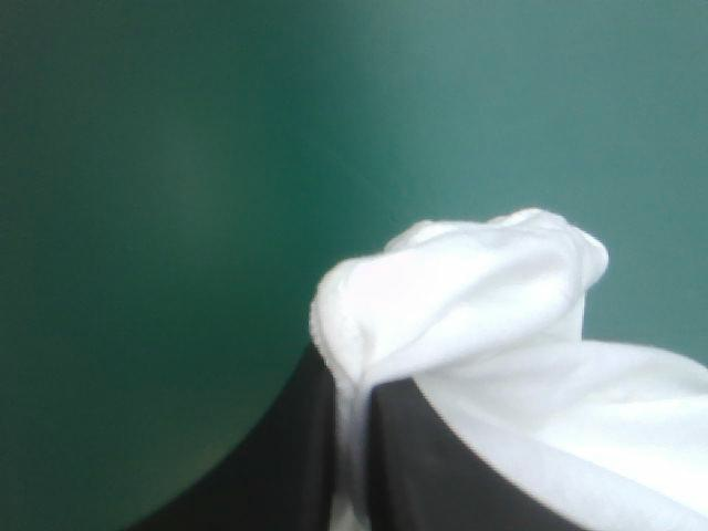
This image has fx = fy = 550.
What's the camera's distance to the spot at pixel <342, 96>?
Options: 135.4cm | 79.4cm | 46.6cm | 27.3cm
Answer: 27.3cm
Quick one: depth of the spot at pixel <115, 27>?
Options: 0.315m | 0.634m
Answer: 0.315m
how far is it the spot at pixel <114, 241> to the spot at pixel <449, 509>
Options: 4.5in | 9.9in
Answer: 9.9in
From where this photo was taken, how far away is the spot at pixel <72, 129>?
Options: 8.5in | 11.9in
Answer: 11.9in
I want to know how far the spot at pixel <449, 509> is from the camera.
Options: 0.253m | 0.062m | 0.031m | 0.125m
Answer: 0.062m
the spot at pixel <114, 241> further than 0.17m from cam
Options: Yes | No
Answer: Yes
